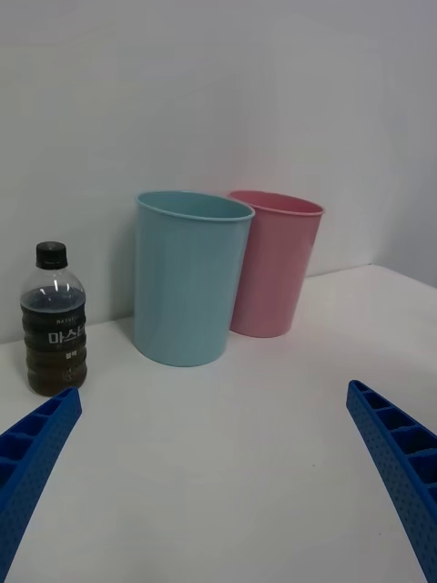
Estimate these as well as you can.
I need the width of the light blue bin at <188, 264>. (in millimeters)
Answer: roughly 142 mm
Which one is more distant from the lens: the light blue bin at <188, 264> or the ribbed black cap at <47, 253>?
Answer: Probably the light blue bin.
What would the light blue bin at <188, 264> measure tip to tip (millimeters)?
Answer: It measures roughly 264 mm.
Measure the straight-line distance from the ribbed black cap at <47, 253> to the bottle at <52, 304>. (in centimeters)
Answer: Somewhere around 5.5 cm.
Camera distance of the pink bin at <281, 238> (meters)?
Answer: The camera is 0.539 m from the pink bin at <281, 238>.
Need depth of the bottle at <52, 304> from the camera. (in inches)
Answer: 15.0 in or so.
